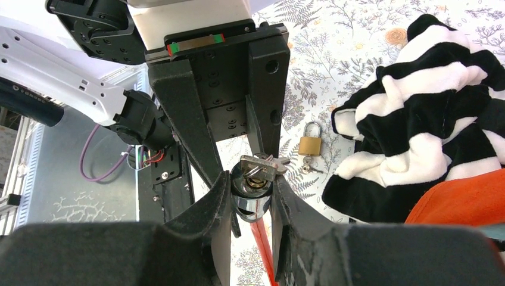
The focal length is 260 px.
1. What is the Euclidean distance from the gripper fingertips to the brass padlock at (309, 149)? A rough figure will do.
Approx. 31 centimetres.
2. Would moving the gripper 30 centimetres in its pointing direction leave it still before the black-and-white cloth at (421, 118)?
No.
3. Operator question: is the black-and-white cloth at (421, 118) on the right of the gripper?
Yes.
